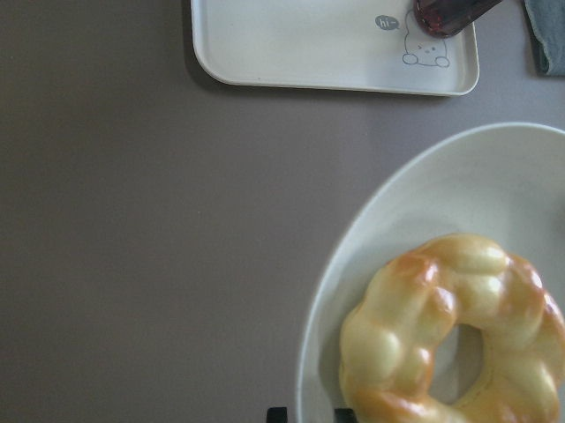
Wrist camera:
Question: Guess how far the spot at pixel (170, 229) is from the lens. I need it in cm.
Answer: Roughly 33.5 cm.

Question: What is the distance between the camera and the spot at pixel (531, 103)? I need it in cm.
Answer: It's roughly 47.8 cm from the lens.

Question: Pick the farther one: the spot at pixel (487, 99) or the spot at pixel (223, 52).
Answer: The spot at pixel (487, 99) lies farther out.

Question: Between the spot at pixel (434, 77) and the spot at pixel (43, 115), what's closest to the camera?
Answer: The spot at pixel (43, 115) is the nearer one.

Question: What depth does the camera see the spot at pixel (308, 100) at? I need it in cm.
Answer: Depth: 38.8 cm.

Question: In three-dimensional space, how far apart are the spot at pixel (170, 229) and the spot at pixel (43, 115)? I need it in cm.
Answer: Somewhere around 13.0 cm.

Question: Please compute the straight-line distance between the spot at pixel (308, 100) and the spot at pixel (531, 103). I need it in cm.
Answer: That's roughly 28.1 cm.

